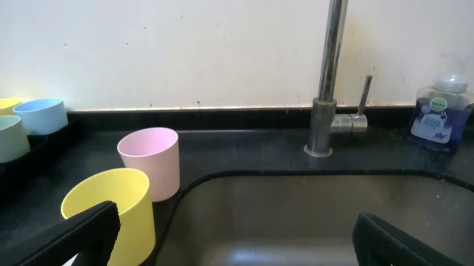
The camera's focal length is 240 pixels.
If this photo were rotated a quarter turn counterclockwise, would the yellow cup at [119, 185] end up above or below the faucet?
Below.
Which would be the incorrect pick if the instruction was 'take the one on the left in this view', the faucet or the yellow cup at [119, 185]?
The faucet.
After exchanging the two side halves of this picture, would the left half contain the blue soap bottle at [443, 108]?
Yes.
If the gripper swept sideways toward the pink cup at [147, 148], which of its sides, left or right, would the gripper reach first, as seen from the camera?
Right.
Which direction, left or right, is a sideways-moving arm going if it passes over the blue soap bottle at [443, 108] before the pink cup at [147, 148]?
Left.
